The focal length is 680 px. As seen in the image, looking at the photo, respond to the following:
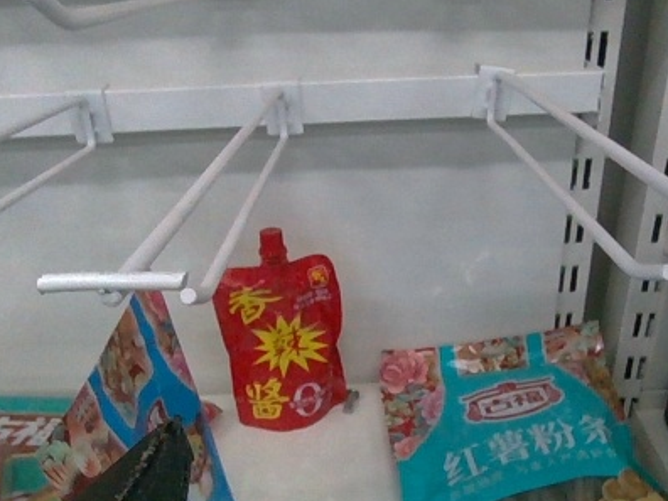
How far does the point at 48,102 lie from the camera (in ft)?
1.567

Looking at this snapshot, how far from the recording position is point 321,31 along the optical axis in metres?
0.473

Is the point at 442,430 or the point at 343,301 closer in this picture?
the point at 442,430

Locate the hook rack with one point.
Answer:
(267, 162)

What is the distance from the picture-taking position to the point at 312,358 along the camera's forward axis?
552 mm

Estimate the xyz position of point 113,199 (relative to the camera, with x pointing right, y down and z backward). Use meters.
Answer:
(-0.165, -0.037, -0.537)

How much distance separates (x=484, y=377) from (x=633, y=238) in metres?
0.178

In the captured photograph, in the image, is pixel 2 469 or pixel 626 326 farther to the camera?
pixel 626 326

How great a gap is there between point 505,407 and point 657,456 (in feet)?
0.626

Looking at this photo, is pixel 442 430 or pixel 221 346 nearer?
pixel 442 430

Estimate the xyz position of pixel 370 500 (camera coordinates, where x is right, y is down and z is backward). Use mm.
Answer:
(26, 184, -489)

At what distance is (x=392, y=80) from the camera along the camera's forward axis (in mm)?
471

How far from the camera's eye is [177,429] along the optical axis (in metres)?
0.099

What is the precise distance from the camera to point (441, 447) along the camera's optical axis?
497 mm

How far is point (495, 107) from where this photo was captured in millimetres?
473

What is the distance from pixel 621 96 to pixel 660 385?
0.284 m

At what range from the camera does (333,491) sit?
500 mm

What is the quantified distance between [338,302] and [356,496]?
0.149m

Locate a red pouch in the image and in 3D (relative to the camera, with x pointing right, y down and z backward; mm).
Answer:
(284,351), at (-39, 81, -542)
